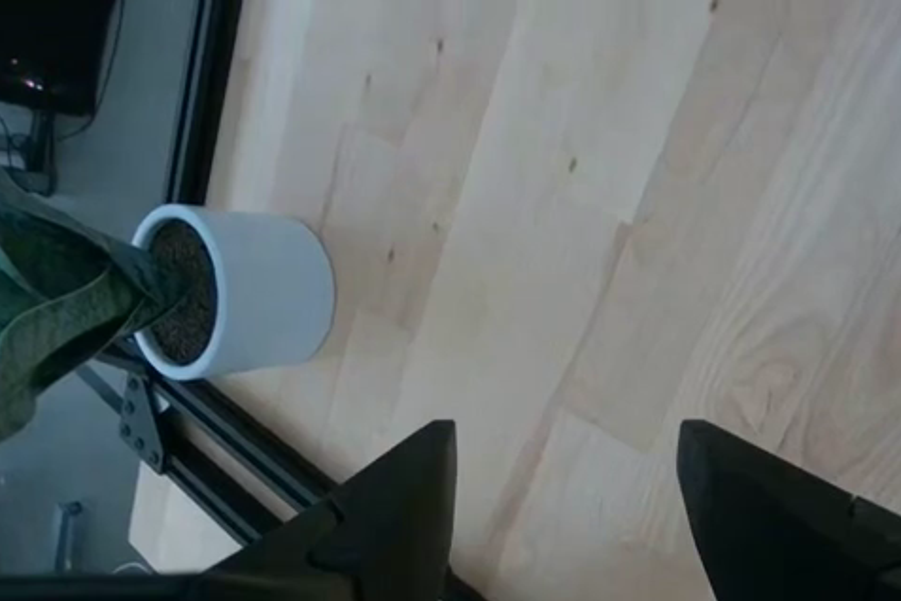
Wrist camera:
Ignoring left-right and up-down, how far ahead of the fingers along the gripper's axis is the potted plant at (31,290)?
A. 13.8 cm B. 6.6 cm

A

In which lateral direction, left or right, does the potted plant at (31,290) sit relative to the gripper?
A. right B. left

B

